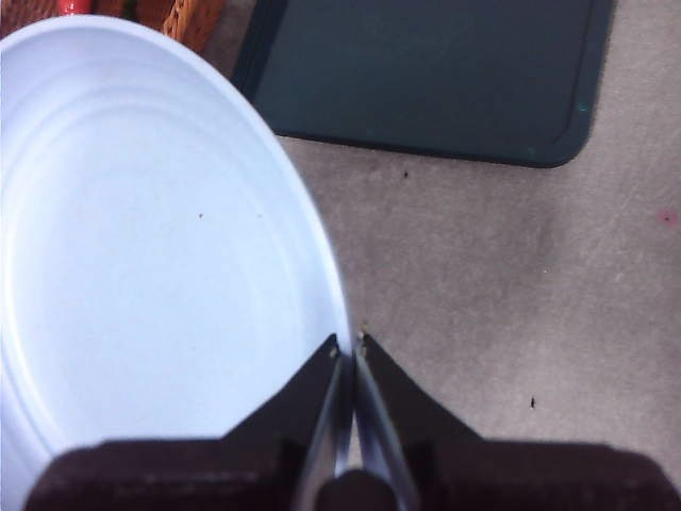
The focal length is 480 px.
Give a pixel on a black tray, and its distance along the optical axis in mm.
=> [426, 76], 347 millimetres
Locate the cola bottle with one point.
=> I can't find the cola bottle in this picture.
